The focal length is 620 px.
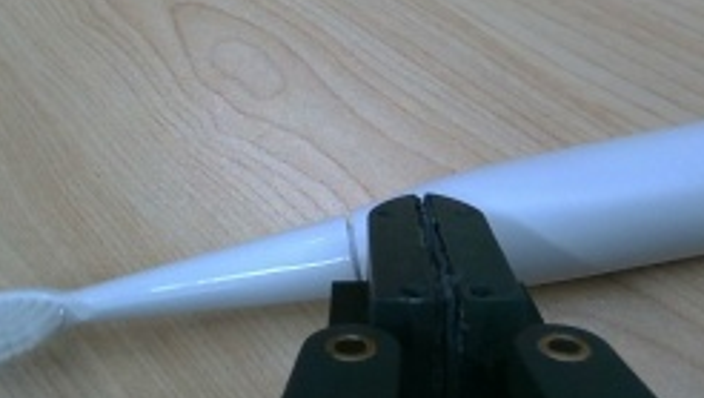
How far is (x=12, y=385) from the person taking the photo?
129mm

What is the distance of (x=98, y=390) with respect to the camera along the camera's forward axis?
12.6cm

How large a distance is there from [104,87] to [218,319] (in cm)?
7.2

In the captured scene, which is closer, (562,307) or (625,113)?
(562,307)

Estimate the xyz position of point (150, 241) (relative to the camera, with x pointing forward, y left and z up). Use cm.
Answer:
(14.0, 4.5, -1.0)

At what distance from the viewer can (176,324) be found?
0.428 ft

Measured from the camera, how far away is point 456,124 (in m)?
0.14

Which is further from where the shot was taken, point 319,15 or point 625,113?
point 319,15

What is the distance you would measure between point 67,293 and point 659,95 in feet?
0.45

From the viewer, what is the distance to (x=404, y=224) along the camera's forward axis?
9.4 centimetres

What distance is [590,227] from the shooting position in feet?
0.36

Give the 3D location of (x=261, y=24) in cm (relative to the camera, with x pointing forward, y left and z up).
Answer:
(16.5, 2.4, 4.6)

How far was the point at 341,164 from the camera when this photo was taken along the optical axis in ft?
0.47

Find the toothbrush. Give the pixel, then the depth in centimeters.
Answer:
(619, 199), 11.4 centimeters

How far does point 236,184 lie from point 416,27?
0.06 meters

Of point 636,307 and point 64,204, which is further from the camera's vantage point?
point 64,204

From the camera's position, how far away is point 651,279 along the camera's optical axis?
12.2 cm

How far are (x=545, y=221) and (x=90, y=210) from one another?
103 millimetres
